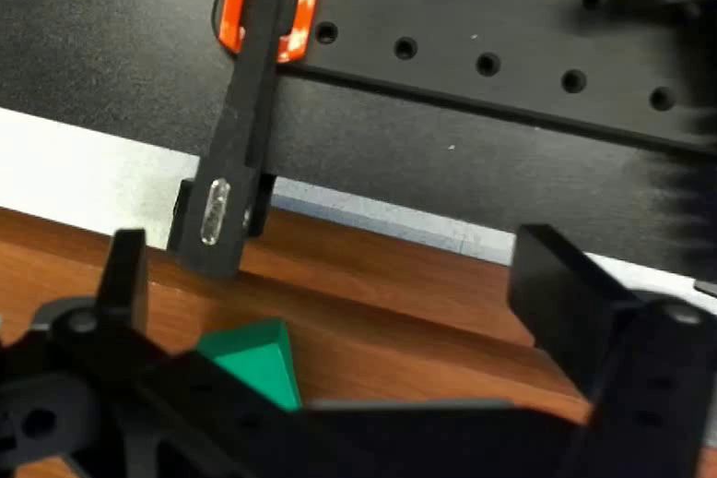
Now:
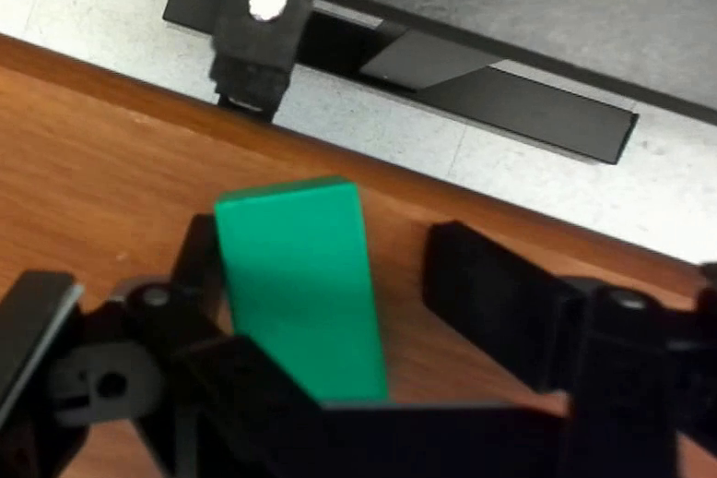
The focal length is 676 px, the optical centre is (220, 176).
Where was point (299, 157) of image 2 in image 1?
[260, 303]
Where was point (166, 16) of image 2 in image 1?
hidden
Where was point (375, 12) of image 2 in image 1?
[311, 184]
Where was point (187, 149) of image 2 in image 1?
[179, 304]
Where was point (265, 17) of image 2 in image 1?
[208, 243]
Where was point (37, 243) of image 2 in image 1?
hidden
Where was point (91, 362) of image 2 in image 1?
on the gripper
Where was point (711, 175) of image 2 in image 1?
out of view
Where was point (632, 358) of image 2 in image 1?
on the gripper
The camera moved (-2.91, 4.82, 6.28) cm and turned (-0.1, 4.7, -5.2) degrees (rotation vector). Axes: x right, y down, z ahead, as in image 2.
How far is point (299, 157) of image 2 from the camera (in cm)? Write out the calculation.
In image 1: (260, 303)
Lens distortion: small
Corrected for the turn = (260, 303) rotated by (0.1, -4.7, 5.2) degrees = (193, 302)
Parallax in y = 302 - 157 = 145 px
Pixels from centre = 302 - 176 = 126 px
Depth = (focal length × move down - pixels from centre × move ahead) / parallax = (676 × 4.82 - 126 × 6.28) / 145 = (3258.32 - 791.28) / 145 = 2467.04 / 145 = 17.0 cm
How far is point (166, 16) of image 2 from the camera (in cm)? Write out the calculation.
In image 1: hidden, so can't triangulate
Depth by eye ≈ 102.3 cm
